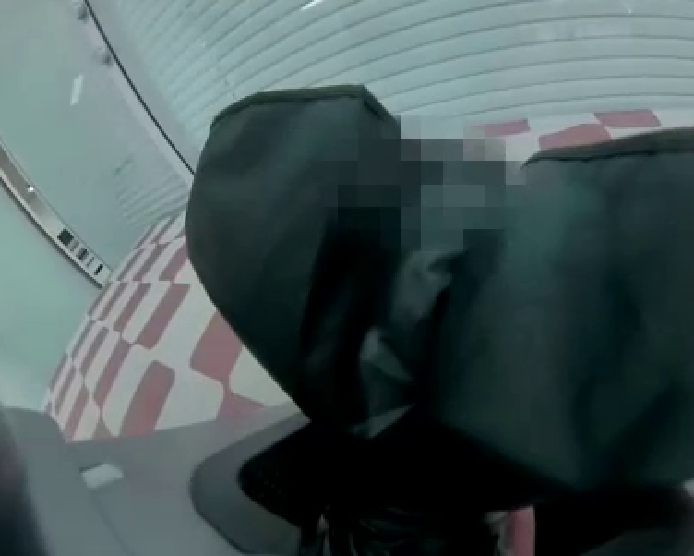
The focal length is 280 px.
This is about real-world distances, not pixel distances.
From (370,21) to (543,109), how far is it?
0.31 metres

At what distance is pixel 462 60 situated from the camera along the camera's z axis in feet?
1.08

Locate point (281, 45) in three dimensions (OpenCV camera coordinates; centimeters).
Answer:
(-12.9, -35.9, 38.1)

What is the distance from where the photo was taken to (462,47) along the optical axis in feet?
1.03

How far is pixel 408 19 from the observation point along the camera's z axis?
0.31m

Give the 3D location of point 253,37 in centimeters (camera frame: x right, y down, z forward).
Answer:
(-17.6, -37.0, 37.6)

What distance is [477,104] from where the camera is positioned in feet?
1.23

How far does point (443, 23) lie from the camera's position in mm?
296

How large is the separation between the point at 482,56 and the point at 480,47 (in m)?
0.01

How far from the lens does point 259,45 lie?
38.6cm

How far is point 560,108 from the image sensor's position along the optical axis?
325 millimetres

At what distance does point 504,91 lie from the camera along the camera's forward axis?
1.131 feet
